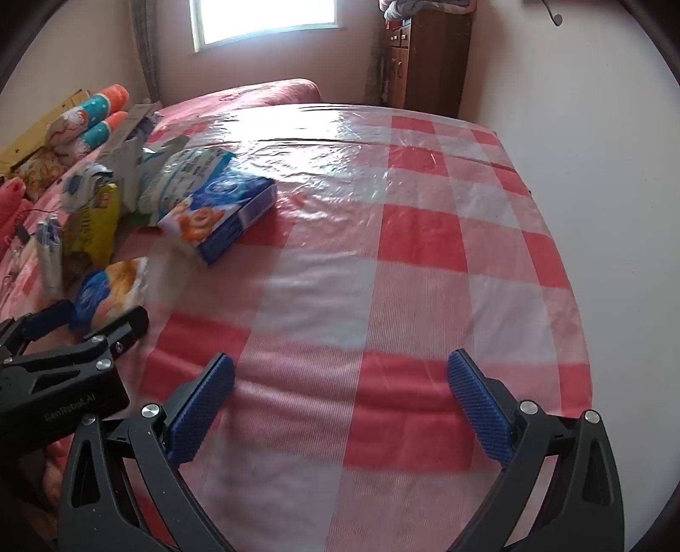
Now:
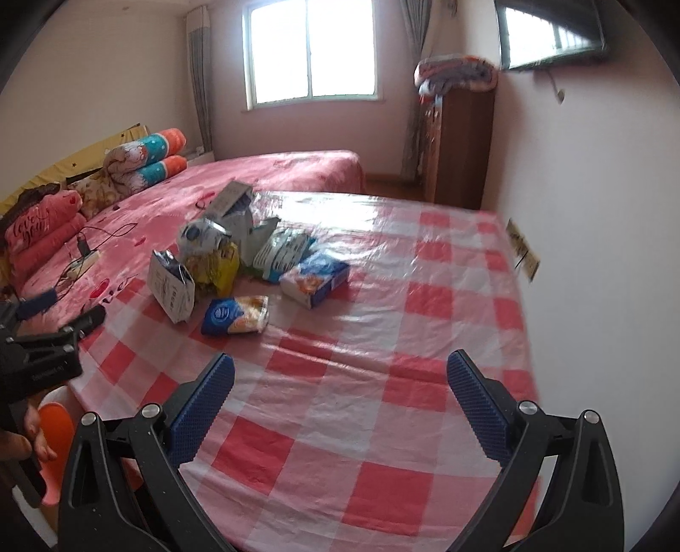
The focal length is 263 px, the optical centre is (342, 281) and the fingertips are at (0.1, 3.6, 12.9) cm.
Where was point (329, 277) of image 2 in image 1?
[235, 206]
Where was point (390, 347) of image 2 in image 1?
[356, 341]
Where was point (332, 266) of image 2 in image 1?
[242, 186]
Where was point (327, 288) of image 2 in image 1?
[232, 226]
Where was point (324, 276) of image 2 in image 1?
[227, 207]
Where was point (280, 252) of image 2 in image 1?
[172, 181]
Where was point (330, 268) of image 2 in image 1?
[238, 190]
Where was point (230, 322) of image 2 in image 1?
[93, 311]
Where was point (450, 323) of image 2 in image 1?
[466, 280]
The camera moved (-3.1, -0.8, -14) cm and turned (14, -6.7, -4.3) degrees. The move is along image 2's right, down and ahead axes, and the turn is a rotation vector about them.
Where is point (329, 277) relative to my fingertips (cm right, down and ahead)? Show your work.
Same point in image 1: (235, 206)
Lens distortion: too large to triangulate
Estimated depth ≈ 30.5 cm
Right of the camera = (x - centre x) * depth / focal length = (329 - 342) * 30.5 / 263 = -1.5 cm
Down from the camera = (y - centre y) * depth / focal length = (277 - 281) * 30.5 / 263 = -0.5 cm
From the fingertips = (right, down, depth) - fingertips = (-1.5, -0.5, 30.5) - (0.1, 3.6, 12.9) = (-1.6, -4.1, 17.6) cm
Is that point where the fingertips would close? no
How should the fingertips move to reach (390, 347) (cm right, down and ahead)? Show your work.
Same point in image 1: (356, 341)
Lens distortion: small
Without the rotation = (356, 341) rotated by (-14, 6.7, 4.3) degrees = (382, 418)
Shift in y = 418 - 347 = 71 px
Pixels from centre = 418 - 281 = 137 px
Depth = (focal length * move down - pixels from centre * move ahead) / shift = (263 * (-0.8) - 137 * (-14)) / 71 = (-210.4 - (-1918)) / 71 = 1707.6 / 71 = 24.1 cm
Right of the camera ≈ 4.6 cm
Down from the camera ≈ 6.4 cm
From the fingertips = (right, down, depth) - fingertips = (4.6, 6.4, 24.1) - (0.1, 3.6, 12.9) = (4.5, 2.8, 11.2) cm
Is that point where the fingertips would close? no
